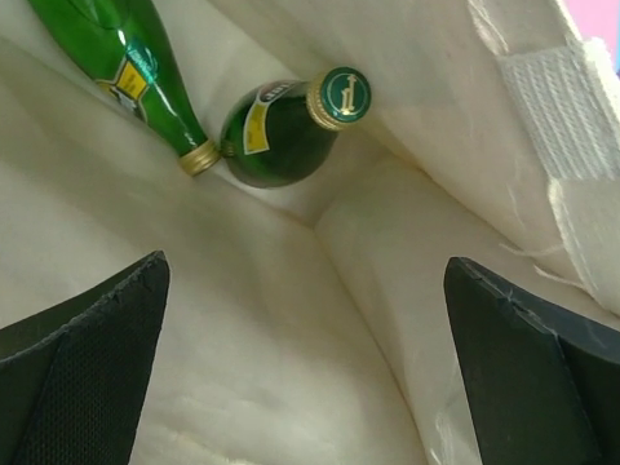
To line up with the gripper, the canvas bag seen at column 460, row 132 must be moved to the left in this image.
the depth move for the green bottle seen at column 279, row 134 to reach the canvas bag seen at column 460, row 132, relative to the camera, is closer
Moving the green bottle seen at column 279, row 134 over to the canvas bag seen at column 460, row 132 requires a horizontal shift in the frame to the right.
